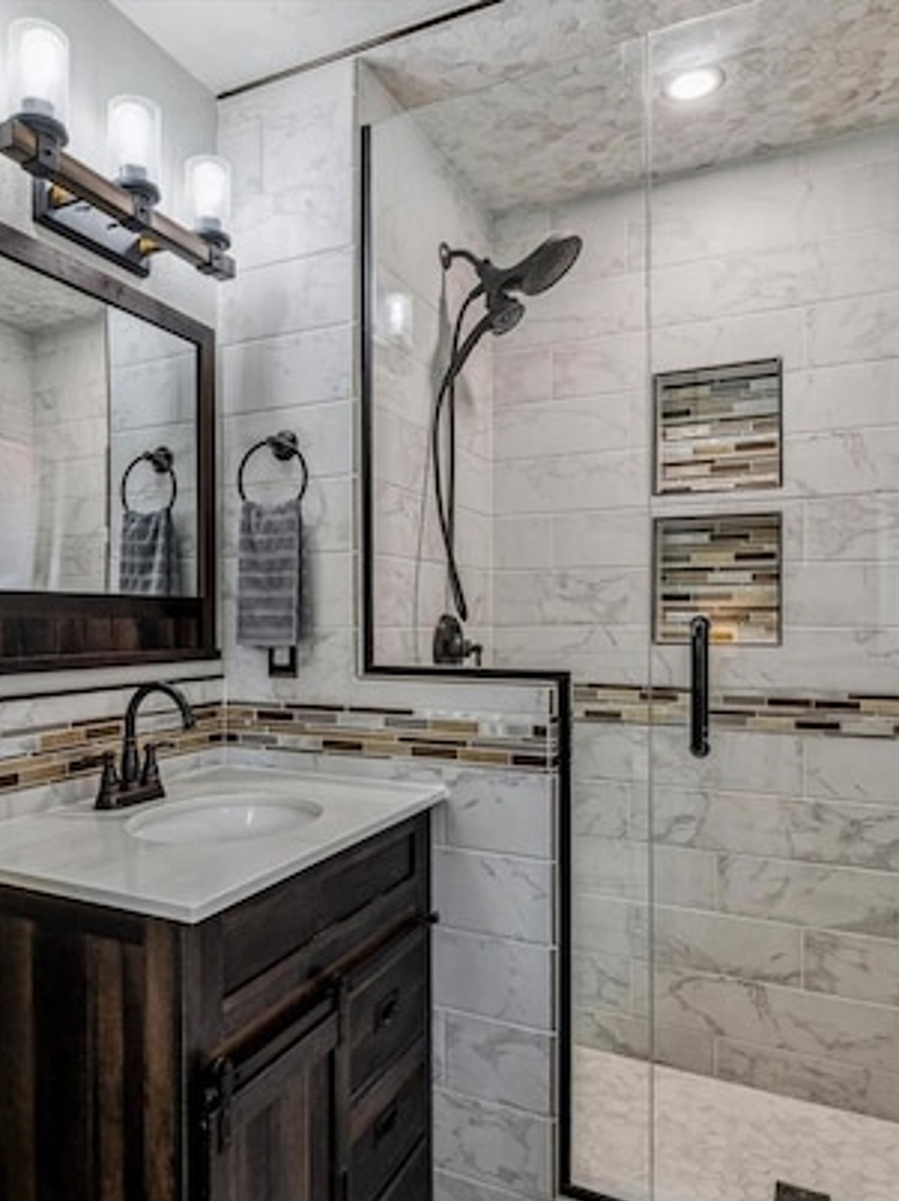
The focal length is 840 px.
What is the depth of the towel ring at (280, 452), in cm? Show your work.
Edge pixels: (235, 473), (310, 474)
True size ≈ 17.1 cm
Apparent size = sqrt((310 - 235)^2 + (474 - 473)^2) = 75 px
Depth = focal length * true size / apparent size = 840 * 17.1 / 75 = 191.5 cm
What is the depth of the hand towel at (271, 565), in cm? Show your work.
Edge pixels: (272, 503), (271, 648)
True size ≈ 32.9 cm
Apparent size = sqrt((272 - 271)^2 + (648 - 503)^2) = 145 px
Depth = focal length * true size / apparent size = 840 * 32.9 / 145 = 190.6 cm
